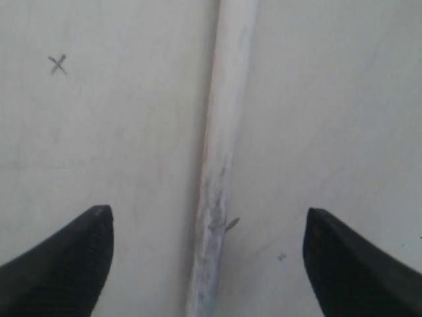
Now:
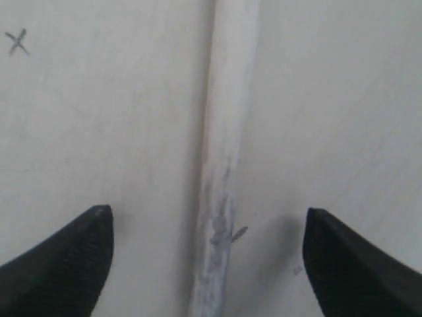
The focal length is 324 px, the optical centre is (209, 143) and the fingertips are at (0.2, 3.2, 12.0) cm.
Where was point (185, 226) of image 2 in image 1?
[187, 215]
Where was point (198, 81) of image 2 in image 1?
[201, 98]
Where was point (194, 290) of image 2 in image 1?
[194, 270]
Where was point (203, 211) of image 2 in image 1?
[202, 202]
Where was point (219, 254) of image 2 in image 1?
[215, 239]
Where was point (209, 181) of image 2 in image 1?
[208, 177]
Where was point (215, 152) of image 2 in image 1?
[213, 155]
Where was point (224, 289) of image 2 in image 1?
[219, 270]
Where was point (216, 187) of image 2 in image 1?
[213, 183]
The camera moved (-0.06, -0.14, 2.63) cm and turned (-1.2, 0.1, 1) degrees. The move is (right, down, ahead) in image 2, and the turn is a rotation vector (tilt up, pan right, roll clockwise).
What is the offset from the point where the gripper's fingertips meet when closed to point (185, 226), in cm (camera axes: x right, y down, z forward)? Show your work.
Same point in image 1: (187, 215)
Lens distortion: small
Without the rotation = (187, 215) rotated by (1.2, -0.1, -1) degrees = (188, 208)
Disparity in y = 208 - 226 = -18 px
Pixels from centre = 208 - 143 = 65 px
Depth = (focal length · move down - pixels from centre · move ahead) / disparity = (324 · (-0.14) - 65 · 2.63) / (-18) = (-45.36 - 170.95) / (-18) = -216.31 / (-18) = 12.0 cm
Right of the camera = (x - centre x) · depth / focal length = (185 - 209) · 12.0 / 324 = -0.9 cm
Down from the camera = (y - centre y) · depth / focal length = (226 - 143) · 12.0 / 324 = 3.1 cm
Offset = (right, down, depth) - fingertips = (-0.9, 3.1, 12.0) - (0.2, 3.2, 12.0) = (-1.1, -0.1, 0.0) cm
Is that point where the fingertips would close? yes
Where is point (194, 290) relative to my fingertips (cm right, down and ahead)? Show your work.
Same point in image 1: (194, 270)
Lens distortion: small
Without the rotation = (194, 270) rotated by (1.2, -0.1, -1) degrees = (196, 262)
Disparity in y = 262 - 290 = -28 px
Pixels from centre = 262 - 143 = 119 px
Depth = (focal length · move down - pixels from centre · move ahead) / disparity = (324 · (-0.14) - 119 · 2.63) / (-28) = (-45.36 - 312.97) / (-28) = -358.33 / (-28) = 12.8 cm
Right of the camera = (x - centre x) · depth / focal length = (194 - 209) · 12.8 / 324 = -0.6 cm
Down from the camera = (y - centre y) · depth / focal length = (290 - 143) · 12.8 / 324 = 5.8 cm
Offset = (right, down, depth) - fingertips = (-0.6, 5.8, 12.8) - (0.2, 3.2, 12.0) = (-0.8, 2.6, 0.8) cm
Is that point where the fingertips would close? no
